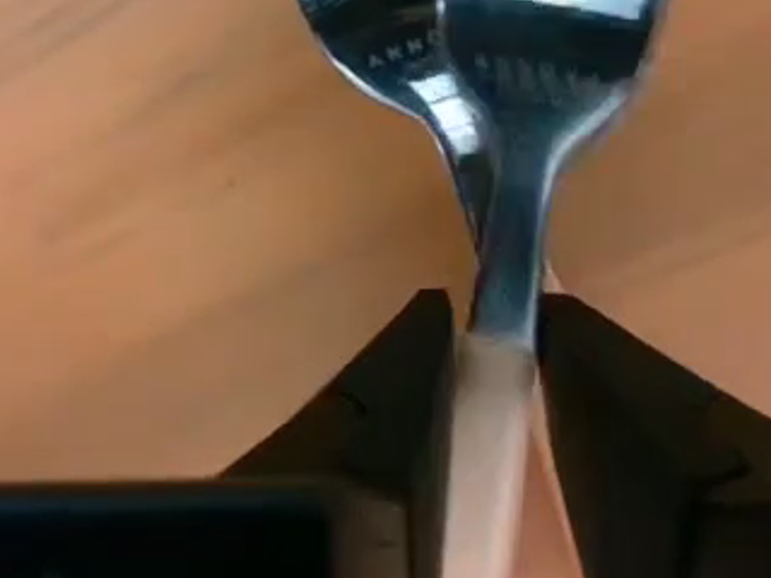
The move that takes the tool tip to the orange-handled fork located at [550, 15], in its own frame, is 0.5 centimetres right, 4.3 centimetres up and 0.1 centimetres forward.
